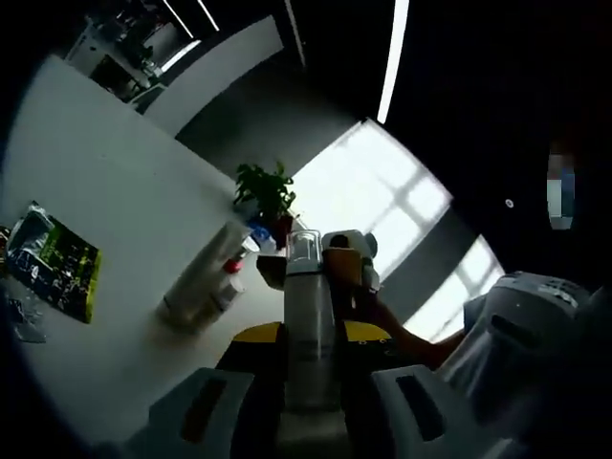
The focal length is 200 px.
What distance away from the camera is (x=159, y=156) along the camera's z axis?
0.577 metres

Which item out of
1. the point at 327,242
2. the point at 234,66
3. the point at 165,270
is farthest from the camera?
the point at 234,66

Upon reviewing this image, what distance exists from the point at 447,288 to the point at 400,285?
2.408 feet

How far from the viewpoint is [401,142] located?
2.546 m

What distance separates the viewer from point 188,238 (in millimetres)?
439

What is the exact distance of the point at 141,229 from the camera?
11.51 inches

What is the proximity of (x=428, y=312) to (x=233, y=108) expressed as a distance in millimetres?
4222

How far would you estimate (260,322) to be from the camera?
1.421 ft

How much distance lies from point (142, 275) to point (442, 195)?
3109 mm

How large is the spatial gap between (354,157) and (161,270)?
2.697 metres

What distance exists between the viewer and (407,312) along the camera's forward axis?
2.234 metres

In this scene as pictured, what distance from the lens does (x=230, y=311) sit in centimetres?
37.4

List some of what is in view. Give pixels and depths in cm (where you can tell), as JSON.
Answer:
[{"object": "potted plant", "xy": [268, 191], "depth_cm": 102.1}, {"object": "white table", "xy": [115, 191]}, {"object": "red-marked bottle", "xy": [232, 268], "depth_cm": 25.8}, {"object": "green printed packet", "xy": [59, 263]}, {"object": "tube", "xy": [199, 279], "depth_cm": 21.1}, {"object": "tall grey-white bottle", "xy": [308, 296], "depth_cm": 10.9}]

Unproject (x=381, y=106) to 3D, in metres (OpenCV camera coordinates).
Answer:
(0.866, -1.503, 2.034)

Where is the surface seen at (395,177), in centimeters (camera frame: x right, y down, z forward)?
(115.9, -71.3, 252.1)

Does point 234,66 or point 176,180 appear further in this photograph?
point 234,66

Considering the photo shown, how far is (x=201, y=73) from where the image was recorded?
1757 mm

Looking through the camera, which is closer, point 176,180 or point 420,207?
point 176,180
